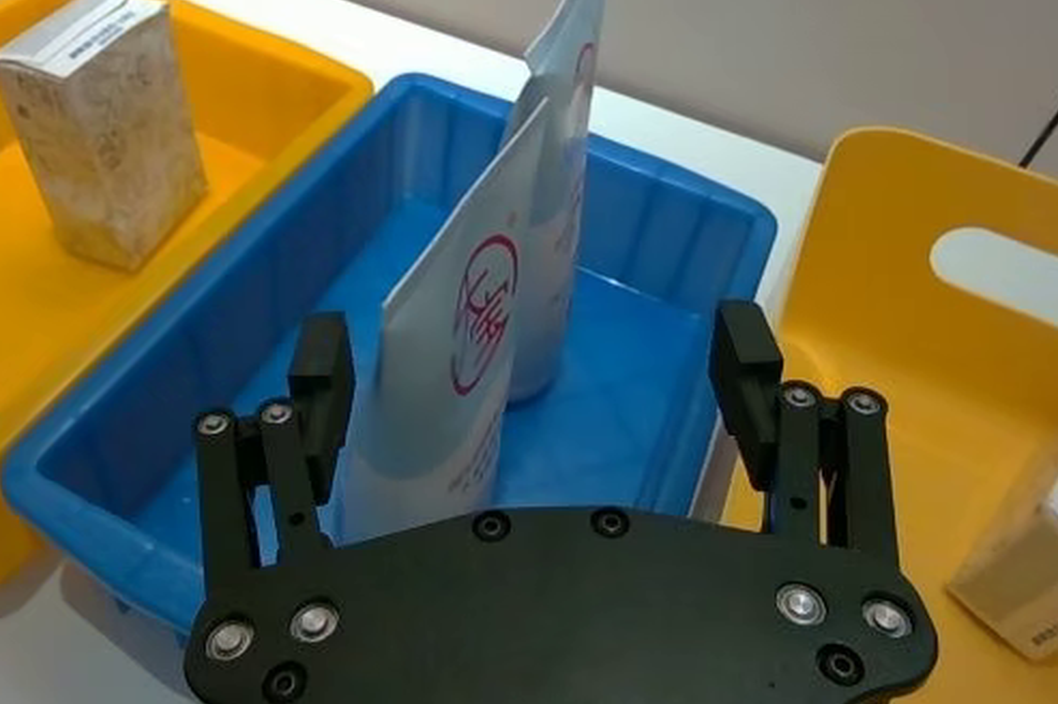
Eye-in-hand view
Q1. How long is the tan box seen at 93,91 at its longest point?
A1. 4.1 in

